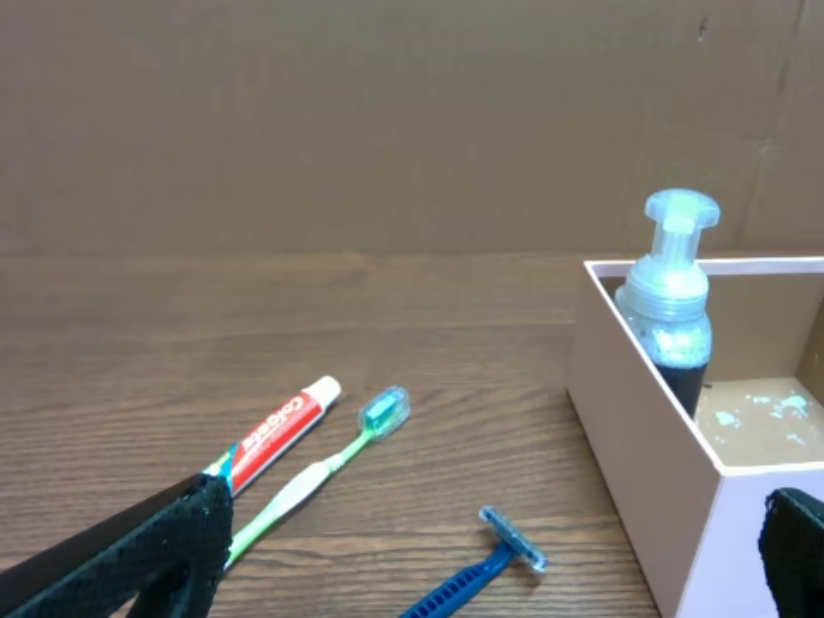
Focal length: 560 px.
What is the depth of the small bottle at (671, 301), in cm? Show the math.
Real size ≈ 4.5 cm
Endpoints: (615, 299), (704, 303)
Apparent size = √((704 - 615)² + (303 - 299)²) = 89 px
Distance from the camera = focal length × real size / apparent size = 560 × 4.5 / 89 = 28.3 cm
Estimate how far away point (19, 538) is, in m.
0.280
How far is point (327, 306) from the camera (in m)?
0.504
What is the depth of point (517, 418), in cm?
38.0
